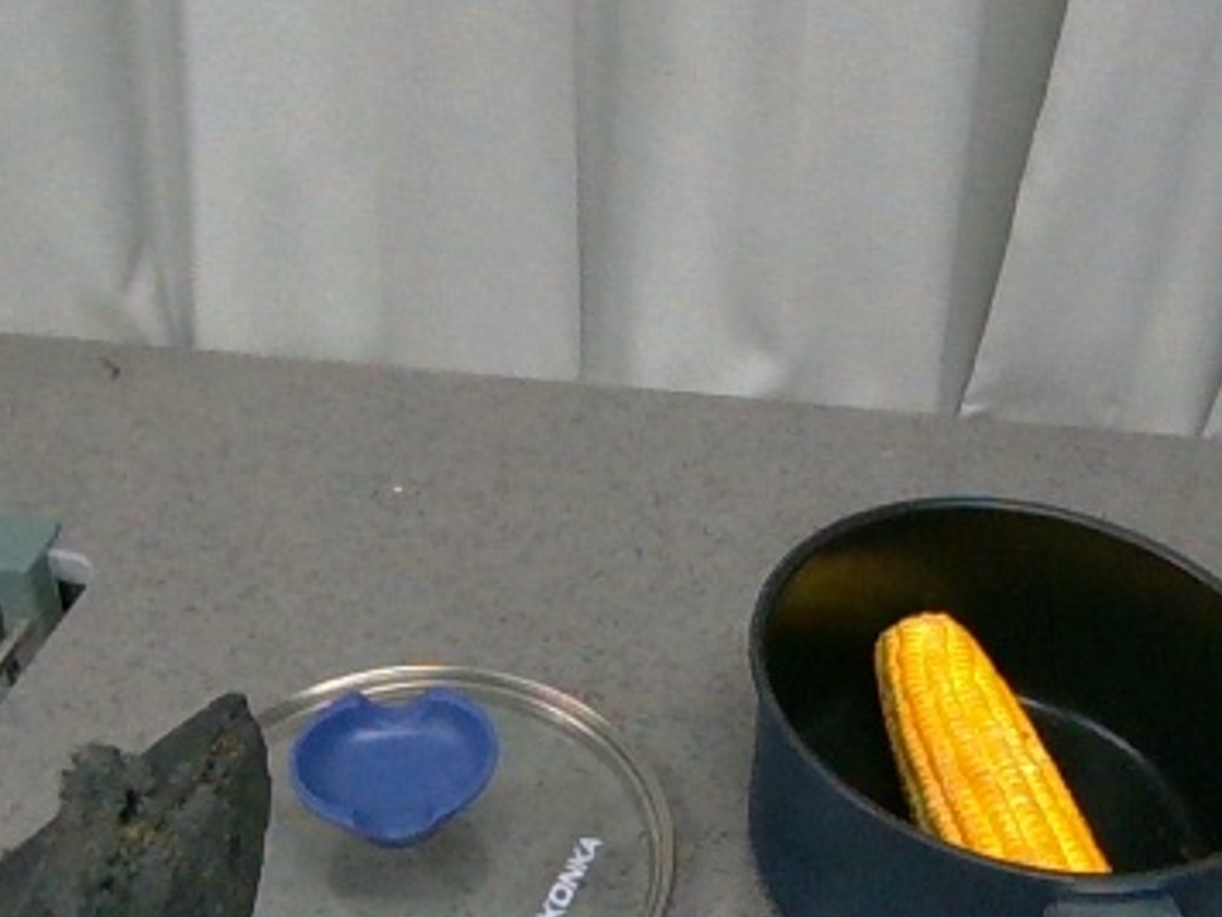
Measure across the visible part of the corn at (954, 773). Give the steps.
Physical size ~ 4.4 cm
Edge pixels: (910, 799), (1032, 729)
Size in pixels = sqrt((1032 - 910)**2 + (799 - 729)**2) = 141 px
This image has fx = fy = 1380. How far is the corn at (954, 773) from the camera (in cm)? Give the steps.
Distance = focal length * physical size / size in pixels = 1380 * 4.4 / 141 = 43.1 cm
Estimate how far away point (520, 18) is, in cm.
61.3
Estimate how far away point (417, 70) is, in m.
0.629
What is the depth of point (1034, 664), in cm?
51.2
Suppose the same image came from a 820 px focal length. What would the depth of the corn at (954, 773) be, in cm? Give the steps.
Distance = focal length * physical size / size in pixels = 820 * 4.4 / 141 = 25.6 cm
